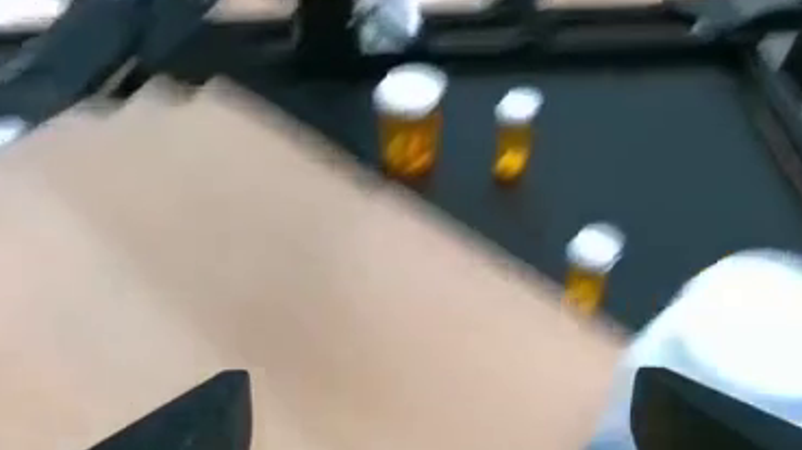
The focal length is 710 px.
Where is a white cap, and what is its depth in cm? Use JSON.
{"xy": [409, 90], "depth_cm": 50.0}
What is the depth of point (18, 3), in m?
0.733
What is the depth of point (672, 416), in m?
0.094
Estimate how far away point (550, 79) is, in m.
0.618
